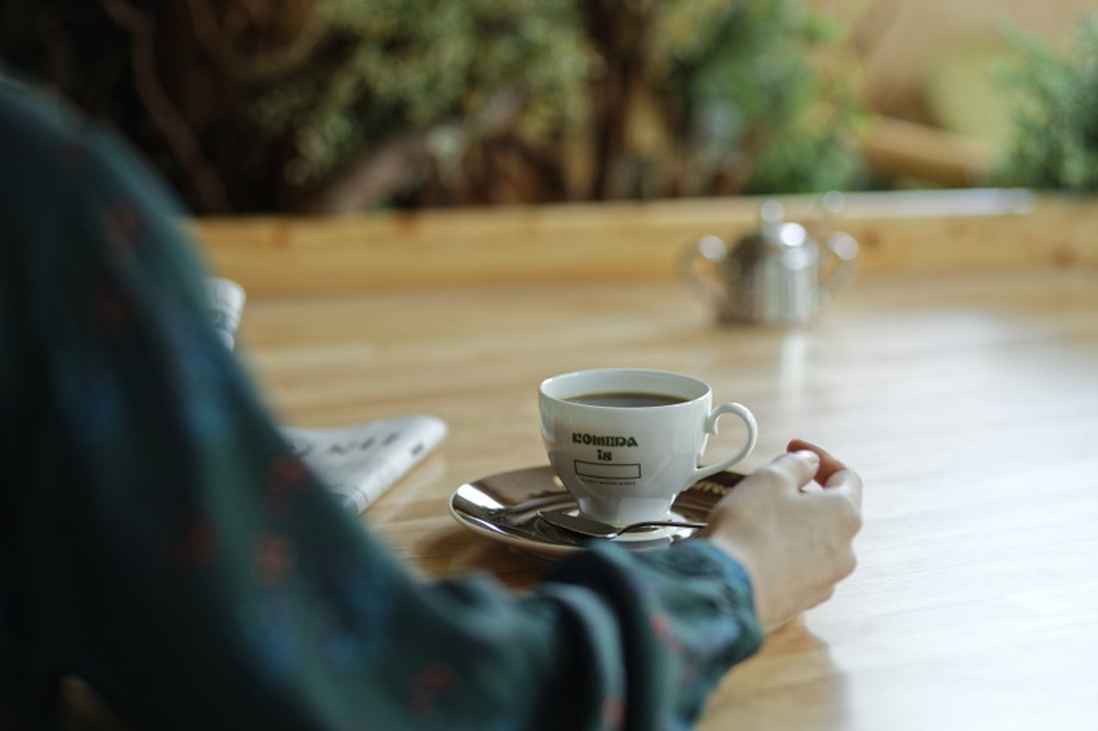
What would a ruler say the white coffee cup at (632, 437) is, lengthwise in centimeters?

10

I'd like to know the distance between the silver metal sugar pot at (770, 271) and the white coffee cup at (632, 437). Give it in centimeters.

77

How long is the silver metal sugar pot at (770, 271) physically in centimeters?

15

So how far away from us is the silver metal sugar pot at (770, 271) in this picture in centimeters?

169

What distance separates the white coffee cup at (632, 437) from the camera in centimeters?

93

